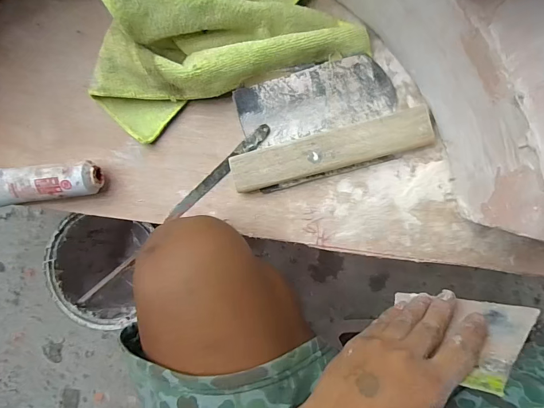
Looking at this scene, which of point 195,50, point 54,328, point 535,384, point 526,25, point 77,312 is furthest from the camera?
point 54,328

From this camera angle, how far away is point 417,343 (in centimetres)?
27.1

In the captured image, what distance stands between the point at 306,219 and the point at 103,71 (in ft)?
0.84

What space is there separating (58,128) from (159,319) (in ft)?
0.82

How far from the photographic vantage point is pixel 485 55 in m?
0.23

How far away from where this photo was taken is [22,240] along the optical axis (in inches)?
25.75

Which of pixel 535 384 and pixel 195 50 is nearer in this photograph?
pixel 195 50

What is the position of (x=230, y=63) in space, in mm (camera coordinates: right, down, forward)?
(-39, -131, 321)

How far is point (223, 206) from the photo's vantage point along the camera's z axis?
367mm

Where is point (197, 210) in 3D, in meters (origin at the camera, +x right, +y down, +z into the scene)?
(-0.081, 0.006, 0.368)

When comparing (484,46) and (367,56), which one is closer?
(484,46)

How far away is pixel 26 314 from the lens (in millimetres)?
656

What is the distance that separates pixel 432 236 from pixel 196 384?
0.26 metres

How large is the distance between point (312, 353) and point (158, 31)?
0.34 meters

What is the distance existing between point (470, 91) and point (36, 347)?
818 millimetres

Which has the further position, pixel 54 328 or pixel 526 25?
pixel 54 328

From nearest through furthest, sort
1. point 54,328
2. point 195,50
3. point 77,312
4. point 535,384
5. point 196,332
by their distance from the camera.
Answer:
point 196,332, point 195,50, point 535,384, point 77,312, point 54,328

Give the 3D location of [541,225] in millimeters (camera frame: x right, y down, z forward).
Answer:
(170, 14, 226)

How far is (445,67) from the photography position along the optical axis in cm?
28.0

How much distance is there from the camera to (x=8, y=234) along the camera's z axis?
65.3 centimetres

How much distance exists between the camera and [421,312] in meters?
0.31

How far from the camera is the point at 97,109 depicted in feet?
1.20

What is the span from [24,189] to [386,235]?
378mm
